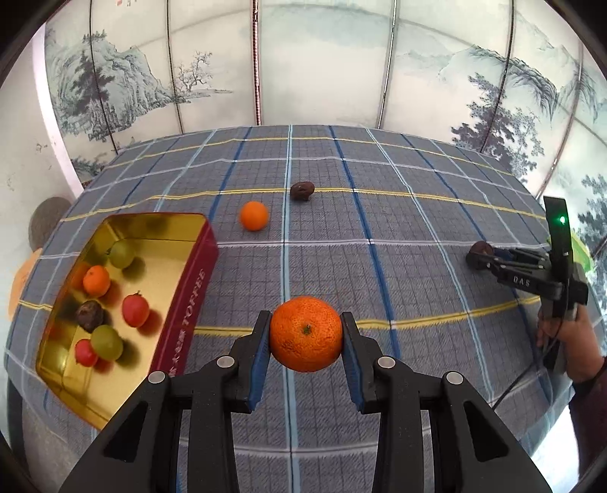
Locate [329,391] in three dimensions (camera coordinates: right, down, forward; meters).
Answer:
(0.020, 0.111, 0.167)

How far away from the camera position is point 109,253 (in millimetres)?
217

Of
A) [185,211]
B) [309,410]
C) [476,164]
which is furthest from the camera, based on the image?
[476,164]

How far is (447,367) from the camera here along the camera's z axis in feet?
0.577

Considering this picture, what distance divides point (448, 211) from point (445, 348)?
242 mm

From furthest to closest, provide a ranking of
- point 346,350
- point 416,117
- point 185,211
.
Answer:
point 416,117
point 185,211
point 346,350

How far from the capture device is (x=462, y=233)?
299mm

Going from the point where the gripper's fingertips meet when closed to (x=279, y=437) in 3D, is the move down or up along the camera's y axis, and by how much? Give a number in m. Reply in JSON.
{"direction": "down", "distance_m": 0.106}

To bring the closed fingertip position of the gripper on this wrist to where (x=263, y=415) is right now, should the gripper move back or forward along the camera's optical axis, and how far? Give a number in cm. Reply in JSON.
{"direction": "forward", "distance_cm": 2.3}

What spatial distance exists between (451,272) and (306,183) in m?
0.227

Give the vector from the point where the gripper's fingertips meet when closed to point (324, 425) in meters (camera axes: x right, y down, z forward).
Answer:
(0.016, 0.097, 0.017)

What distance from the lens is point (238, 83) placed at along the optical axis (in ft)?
2.330

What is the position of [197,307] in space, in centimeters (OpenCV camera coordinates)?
(-10.4, 5.0, 20.7)

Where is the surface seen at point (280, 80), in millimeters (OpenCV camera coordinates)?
(-89, -654, 685)

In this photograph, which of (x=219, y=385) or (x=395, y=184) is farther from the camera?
(x=395, y=184)

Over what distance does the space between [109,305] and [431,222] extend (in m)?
0.451

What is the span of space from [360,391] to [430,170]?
49.8 centimetres

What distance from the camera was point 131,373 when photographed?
0.525ft

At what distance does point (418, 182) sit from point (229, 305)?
378 mm

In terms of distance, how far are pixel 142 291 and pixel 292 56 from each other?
2.843 feet

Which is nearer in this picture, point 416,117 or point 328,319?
point 328,319

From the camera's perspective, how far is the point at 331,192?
0.342m

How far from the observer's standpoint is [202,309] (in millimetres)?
214

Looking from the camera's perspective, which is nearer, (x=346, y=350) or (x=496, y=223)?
(x=346, y=350)

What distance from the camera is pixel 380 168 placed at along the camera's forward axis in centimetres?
40.4

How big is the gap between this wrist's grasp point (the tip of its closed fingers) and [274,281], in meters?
0.112

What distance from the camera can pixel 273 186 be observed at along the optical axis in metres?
0.349
